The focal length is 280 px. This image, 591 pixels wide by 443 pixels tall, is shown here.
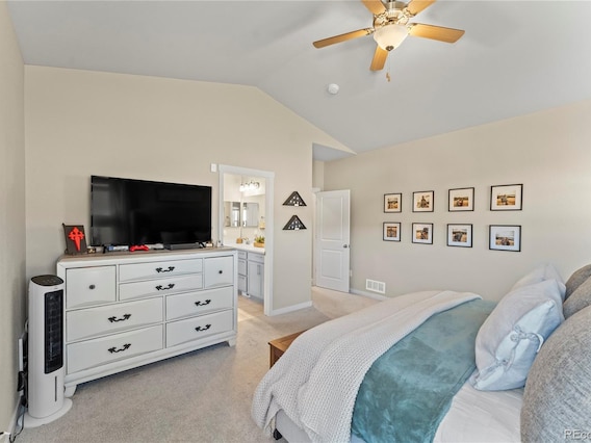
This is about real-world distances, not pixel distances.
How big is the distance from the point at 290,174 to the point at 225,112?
49.8 inches

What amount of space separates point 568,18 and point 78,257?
14.4 ft

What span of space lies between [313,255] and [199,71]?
3.95 metres

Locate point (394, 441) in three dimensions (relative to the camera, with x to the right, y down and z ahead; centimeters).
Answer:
(40, 88, 109)

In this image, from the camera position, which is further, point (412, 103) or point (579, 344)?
point (412, 103)

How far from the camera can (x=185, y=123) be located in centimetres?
322

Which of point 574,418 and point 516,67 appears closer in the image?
point 574,418

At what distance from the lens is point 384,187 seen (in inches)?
187

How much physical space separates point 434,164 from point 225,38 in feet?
10.7

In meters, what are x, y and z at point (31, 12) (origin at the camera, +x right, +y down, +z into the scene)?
(-1.79, -1.42, 1.89)

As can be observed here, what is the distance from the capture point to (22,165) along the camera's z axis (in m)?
2.25

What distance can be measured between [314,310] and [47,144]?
368cm

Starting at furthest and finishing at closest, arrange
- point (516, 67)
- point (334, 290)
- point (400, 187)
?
1. point (334, 290)
2. point (400, 187)
3. point (516, 67)

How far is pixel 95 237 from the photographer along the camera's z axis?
2.55 metres

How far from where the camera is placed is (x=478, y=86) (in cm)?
304

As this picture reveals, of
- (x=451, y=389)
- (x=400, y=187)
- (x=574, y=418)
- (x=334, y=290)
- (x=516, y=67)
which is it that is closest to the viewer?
(x=574, y=418)

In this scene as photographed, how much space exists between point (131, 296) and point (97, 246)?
2.18 feet

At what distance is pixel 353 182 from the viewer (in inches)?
206

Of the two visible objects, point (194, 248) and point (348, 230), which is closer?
point (194, 248)

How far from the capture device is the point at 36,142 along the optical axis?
243 centimetres

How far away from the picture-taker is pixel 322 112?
4058mm

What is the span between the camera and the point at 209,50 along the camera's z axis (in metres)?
2.69

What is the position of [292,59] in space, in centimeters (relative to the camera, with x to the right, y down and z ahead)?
(-2, -181, 307)
